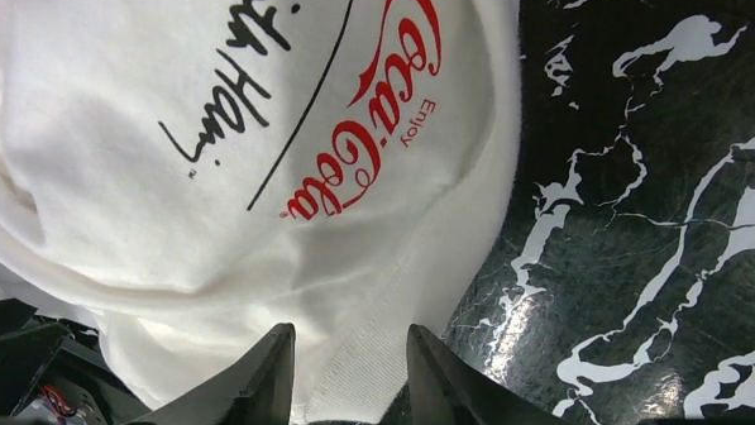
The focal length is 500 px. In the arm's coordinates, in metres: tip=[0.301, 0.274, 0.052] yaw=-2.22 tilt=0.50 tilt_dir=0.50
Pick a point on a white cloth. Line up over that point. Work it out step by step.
White cloth: at (202, 153)
Spot straight below the gripper: (365, 311)
Offset right in the image ≈ -0.031 m
Offset up in the image ≈ 0.058 m
Image right, in the arm's axes = (cos(yaw), sin(yaw)) = (cos(-2.22), sin(-2.22)) = (-0.605, -0.797)
Image up, in the arm's axes = (-sin(yaw), cos(yaw)) = (0.797, -0.605)
Move = offset right × image right + offset up × image up = -0.031 × (-0.605, -0.797) + 0.058 × (0.797, -0.605) = (0.065, -0.010) m
Target = tip + move = (0.301, 0.274) + (0.065, -0.010) = (0.366, 0.264) m
Length of the move = √(0.065² + (-0.010)²) = 0.066 m
Lined up before moving (within 0.02 m)? 0.066 ≥ 0.02, so no
